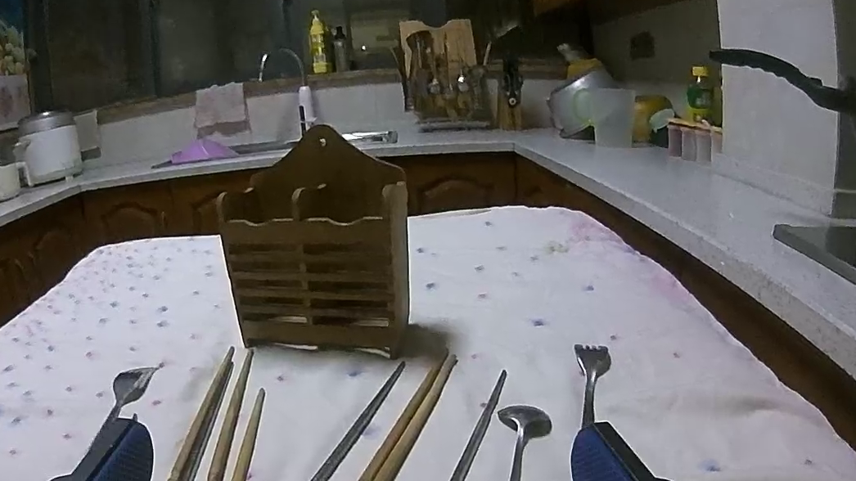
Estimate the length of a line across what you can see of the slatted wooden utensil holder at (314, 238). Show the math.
Real size ≈ 18.8 cm
Edge pixels: (310, 129), (316, 346)
Apparent size = √((316 - 310)² + (346 - 129)²) = 217 px
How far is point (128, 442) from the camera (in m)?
0.09
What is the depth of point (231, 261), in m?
0.42
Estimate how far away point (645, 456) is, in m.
0.25
